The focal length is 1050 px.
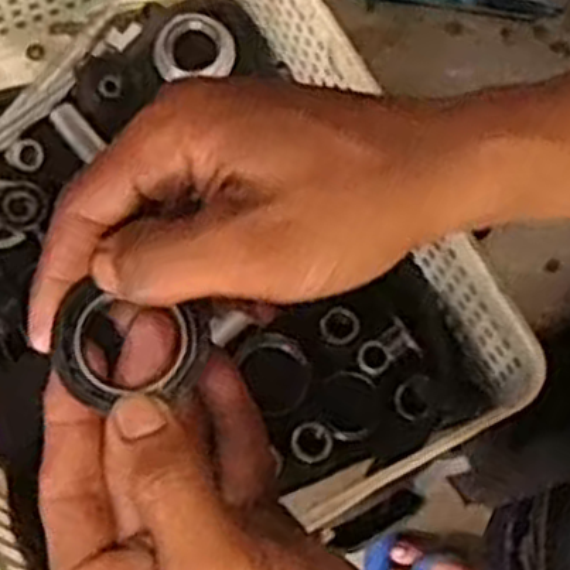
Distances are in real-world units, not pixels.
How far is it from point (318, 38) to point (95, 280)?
23.9 centimetres

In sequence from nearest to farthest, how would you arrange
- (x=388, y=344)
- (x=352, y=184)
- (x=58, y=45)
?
(x=352, y=184) < (x=388, y=344) < (x=58, y=45)

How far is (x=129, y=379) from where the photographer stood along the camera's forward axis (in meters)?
0.335

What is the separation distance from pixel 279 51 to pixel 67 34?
0.123m

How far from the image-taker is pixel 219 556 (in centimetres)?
29.2

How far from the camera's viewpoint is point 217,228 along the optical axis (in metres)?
0.298

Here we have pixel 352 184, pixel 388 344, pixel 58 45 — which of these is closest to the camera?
pixel 352 184

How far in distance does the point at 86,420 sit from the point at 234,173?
3.68 inches

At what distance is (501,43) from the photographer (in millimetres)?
600

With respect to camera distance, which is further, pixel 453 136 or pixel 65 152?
pixel 65 152

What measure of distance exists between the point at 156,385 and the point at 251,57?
29.5 centimetres

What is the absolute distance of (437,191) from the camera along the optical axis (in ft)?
1.016

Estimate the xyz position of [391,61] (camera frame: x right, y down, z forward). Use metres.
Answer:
(0.061, -0.127, 0.595)

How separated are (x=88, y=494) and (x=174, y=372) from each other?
4.5 cm

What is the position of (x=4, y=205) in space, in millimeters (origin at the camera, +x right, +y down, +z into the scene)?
(-145, -41, 546)

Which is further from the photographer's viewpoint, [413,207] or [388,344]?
[388,344]

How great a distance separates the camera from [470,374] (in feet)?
1.688

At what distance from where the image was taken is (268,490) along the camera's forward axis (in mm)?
343

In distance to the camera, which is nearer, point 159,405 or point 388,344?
point 159,405

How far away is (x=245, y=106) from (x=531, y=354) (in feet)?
0.693

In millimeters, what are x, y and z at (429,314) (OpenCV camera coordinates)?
(71, 15, 515)

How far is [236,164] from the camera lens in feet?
0.992

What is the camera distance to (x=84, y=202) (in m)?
0.322
